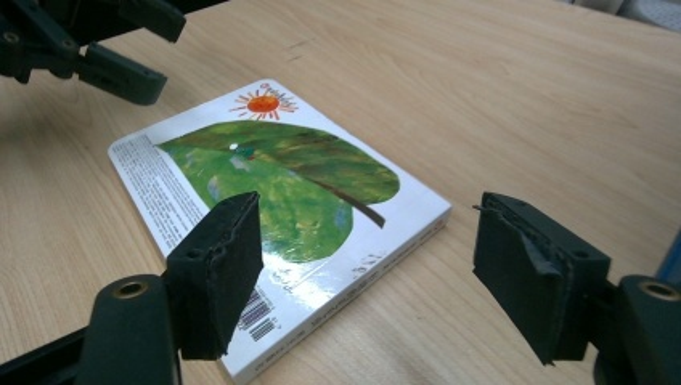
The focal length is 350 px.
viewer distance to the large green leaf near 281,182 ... 20 centimetres
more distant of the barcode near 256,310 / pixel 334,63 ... pixel 334,63
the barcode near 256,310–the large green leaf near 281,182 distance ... 7 centimetres
